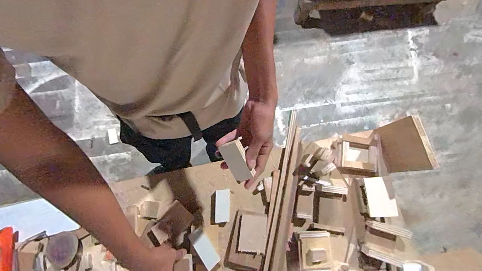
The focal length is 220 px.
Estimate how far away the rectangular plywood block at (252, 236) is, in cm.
55.8
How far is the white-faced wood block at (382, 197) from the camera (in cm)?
54.4
